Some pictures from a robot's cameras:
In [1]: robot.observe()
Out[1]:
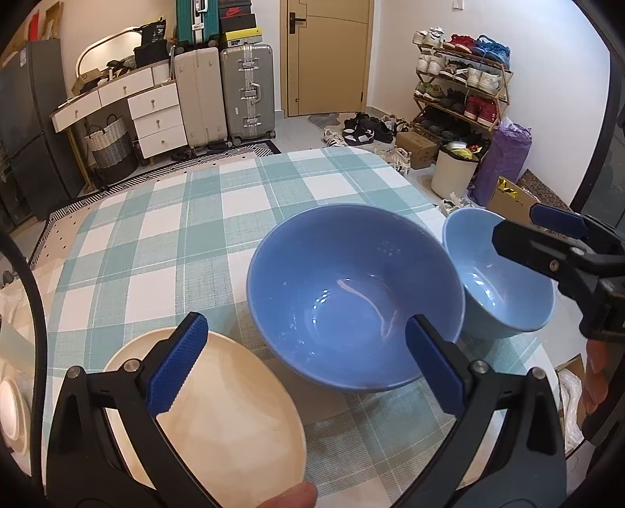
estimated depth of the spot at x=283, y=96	234.6 cm
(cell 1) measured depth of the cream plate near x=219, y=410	19.6 cm
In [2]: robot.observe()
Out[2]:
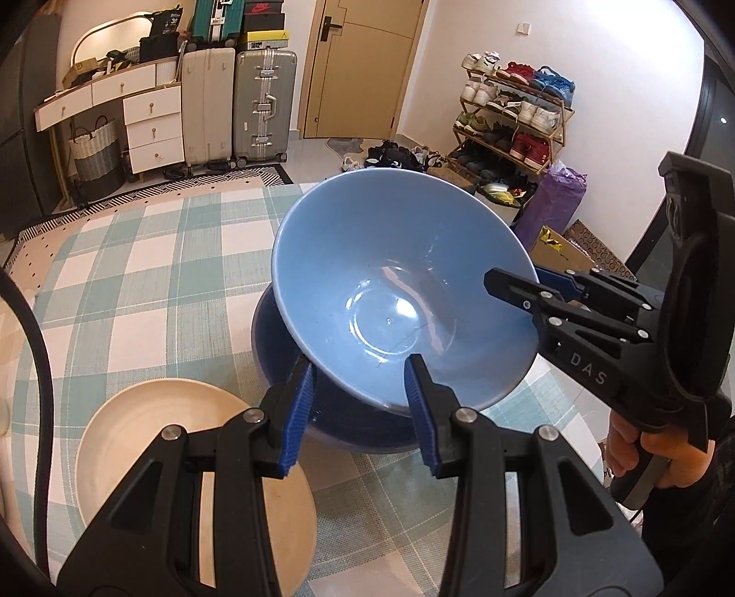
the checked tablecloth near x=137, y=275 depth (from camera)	35.0 cm
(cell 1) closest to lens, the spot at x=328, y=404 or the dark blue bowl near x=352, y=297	the spot at x=328, y=404
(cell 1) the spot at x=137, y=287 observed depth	30.9 cm
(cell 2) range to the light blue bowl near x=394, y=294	21.9 cm
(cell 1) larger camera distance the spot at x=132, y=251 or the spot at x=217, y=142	the spot at x=217, y=142
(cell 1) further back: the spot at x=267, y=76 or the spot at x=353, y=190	the spot at x=267, y=76
